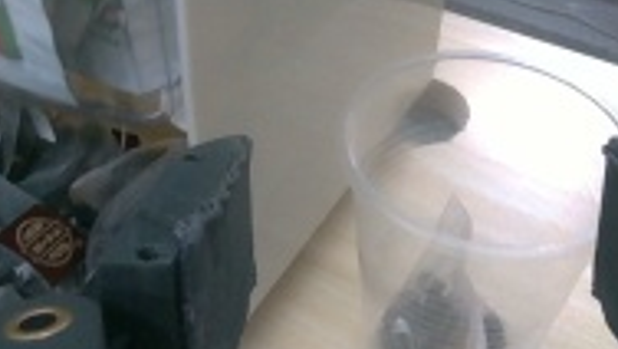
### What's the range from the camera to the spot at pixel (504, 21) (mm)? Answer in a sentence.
The spot at pixel (504, 21) has a depth from the camera of 1536 millimeters.

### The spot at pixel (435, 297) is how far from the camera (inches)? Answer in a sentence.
The spot at pixel (435, 297) sits 6.4 inches from the camera.

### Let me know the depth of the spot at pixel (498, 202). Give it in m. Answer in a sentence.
The spot at pixel (498, 202) is at a depth of 0.190 meters.

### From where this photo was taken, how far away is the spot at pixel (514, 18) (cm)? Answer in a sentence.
The spot at pixel (514, 18) lies at roughly 154.0 centimeters from the camera.

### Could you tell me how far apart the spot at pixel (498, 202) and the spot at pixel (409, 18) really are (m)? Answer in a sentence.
The vector from the spot at pixel (498, 202) to the spot at pixel (409, 18) has a length of 0.084 meters.

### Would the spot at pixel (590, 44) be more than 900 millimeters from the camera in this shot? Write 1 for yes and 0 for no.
1

